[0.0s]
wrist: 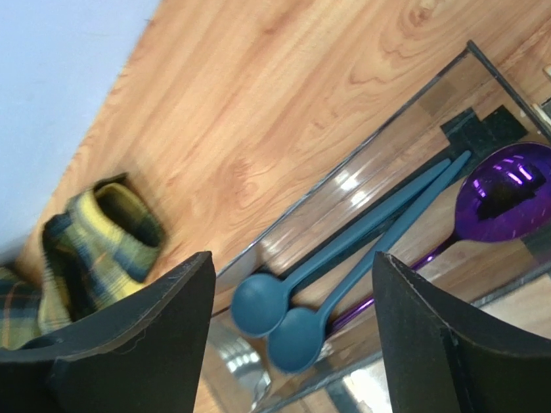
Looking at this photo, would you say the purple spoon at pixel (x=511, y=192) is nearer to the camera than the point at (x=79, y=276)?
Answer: yep
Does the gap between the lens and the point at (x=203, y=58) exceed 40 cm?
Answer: nope
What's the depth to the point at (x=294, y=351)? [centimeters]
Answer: 27.4 cm
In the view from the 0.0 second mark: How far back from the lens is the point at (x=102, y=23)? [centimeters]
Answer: 30.8 cm
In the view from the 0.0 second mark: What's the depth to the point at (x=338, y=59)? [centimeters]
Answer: 24.2 cm
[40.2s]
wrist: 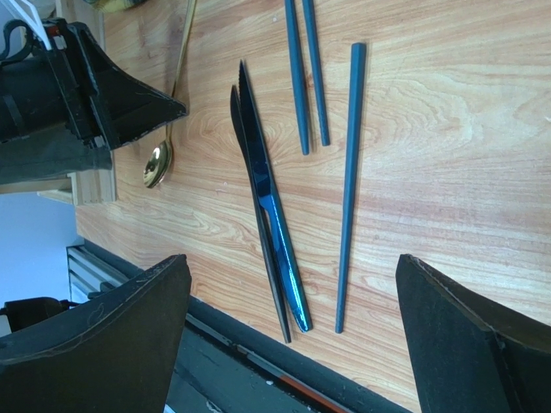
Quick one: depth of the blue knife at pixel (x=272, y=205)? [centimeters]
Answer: 32.6 cm
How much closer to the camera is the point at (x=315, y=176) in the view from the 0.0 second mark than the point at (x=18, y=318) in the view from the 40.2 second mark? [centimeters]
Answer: 21.9 cm
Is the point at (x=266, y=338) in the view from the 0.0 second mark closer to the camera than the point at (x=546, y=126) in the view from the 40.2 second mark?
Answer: nope
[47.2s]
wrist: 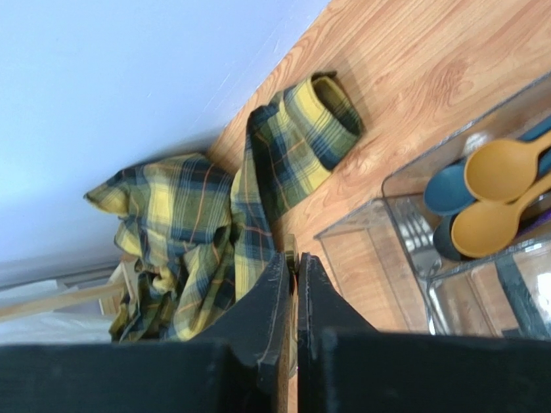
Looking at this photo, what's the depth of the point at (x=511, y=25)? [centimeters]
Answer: 28.4 cm
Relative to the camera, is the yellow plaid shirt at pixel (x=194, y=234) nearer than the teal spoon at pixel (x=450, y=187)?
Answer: nope
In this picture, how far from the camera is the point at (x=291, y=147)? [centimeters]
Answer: 45.6 cm
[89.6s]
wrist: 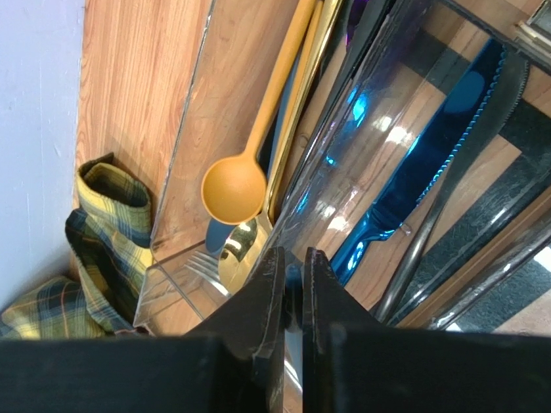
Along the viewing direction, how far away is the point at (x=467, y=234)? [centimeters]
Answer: 20.4 cm
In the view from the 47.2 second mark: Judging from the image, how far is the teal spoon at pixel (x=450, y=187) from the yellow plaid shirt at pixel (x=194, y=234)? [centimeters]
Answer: 32.3 cm
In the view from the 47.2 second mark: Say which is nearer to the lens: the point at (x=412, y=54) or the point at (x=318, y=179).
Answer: the point at (x=412, y=54)
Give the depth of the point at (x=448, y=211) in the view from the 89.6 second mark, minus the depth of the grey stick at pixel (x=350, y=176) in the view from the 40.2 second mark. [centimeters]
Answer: -5.9 cm
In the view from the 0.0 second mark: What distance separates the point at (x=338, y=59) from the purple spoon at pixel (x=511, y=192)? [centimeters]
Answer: 12.0 cm
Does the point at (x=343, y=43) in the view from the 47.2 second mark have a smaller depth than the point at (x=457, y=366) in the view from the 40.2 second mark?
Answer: nope
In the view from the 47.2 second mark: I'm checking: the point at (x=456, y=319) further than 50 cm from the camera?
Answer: nope
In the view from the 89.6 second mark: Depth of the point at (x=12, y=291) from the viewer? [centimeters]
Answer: 55.1 cm
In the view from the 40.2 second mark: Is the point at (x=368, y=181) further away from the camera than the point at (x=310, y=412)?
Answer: nope
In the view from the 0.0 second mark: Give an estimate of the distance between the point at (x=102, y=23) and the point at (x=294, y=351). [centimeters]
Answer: 26.5 cm
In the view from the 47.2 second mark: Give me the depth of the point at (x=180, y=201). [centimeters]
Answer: 55.0 cm
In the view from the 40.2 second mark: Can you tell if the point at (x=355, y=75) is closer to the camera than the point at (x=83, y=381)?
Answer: nope
